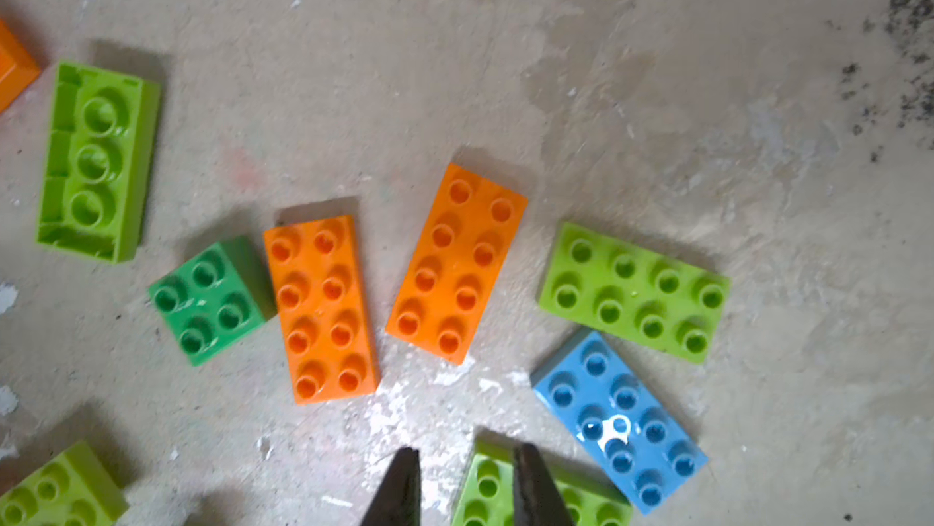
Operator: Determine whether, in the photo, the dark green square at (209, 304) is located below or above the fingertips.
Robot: above
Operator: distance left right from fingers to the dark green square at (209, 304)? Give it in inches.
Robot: 3.6 inches to the left
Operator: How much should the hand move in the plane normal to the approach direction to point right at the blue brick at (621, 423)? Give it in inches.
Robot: 2.3 inches to the right / 2.1 inches down
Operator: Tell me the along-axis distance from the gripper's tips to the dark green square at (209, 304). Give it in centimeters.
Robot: 6.5 centimeters
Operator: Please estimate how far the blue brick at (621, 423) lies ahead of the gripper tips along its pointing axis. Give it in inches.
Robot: 2.2 inches
